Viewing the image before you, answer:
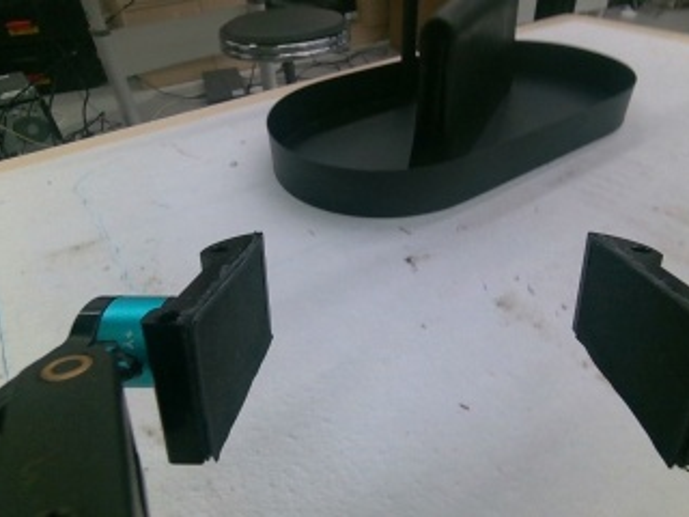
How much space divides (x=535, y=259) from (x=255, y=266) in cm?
17.2

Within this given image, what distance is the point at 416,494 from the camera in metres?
0.144

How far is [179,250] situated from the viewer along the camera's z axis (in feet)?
0.829

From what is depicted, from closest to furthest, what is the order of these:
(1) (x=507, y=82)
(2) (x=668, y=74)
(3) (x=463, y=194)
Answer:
(3) (x=463, y=194), (1) (x=507, y=82), (2) (x=668, y=74)

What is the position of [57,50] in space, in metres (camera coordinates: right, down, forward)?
(-1.335, -0.970, 2.275)

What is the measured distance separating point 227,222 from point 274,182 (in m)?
0.048

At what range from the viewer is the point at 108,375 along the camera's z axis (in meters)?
0.064

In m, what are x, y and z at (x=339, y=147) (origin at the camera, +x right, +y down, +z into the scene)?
(-0.003, -0.078, 0.332)

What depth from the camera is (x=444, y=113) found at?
249mm

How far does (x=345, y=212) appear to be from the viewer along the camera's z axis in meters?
0.264

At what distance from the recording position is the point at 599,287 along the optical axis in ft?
0.302

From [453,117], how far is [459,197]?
0.146ft

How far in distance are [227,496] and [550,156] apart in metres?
0.264

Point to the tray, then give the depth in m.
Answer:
[377,194], 0.252 m

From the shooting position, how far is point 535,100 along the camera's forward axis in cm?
38.2

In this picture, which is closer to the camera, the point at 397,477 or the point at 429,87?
the point at 397,477

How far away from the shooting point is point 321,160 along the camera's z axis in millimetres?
317

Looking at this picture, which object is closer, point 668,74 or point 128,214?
point 128,214
